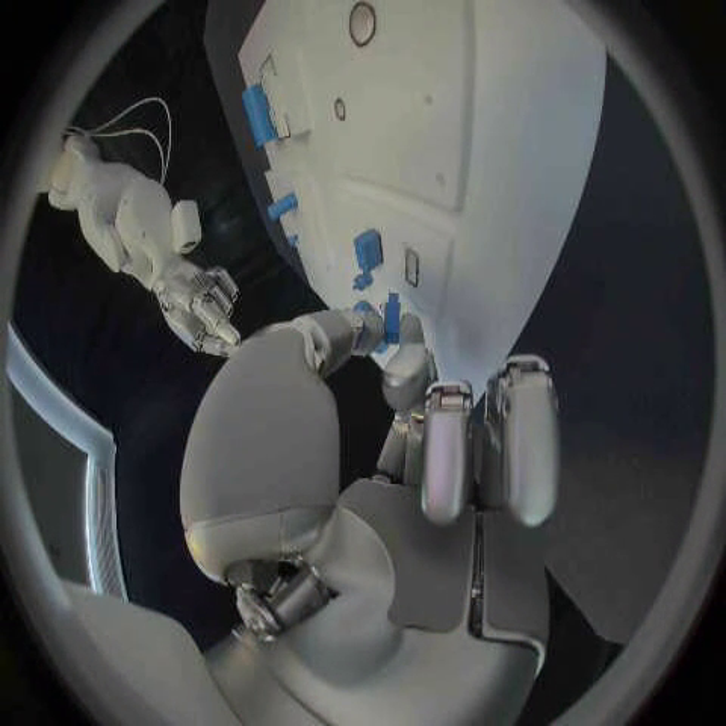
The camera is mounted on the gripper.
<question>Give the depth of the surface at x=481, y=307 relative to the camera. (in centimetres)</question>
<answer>10.3</answer>
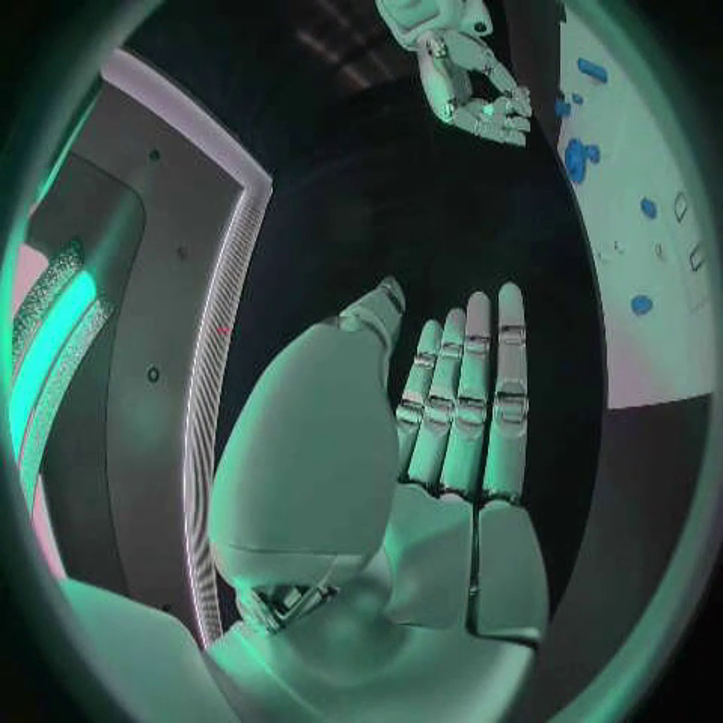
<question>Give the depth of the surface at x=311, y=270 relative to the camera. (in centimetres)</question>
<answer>99.1</answer>
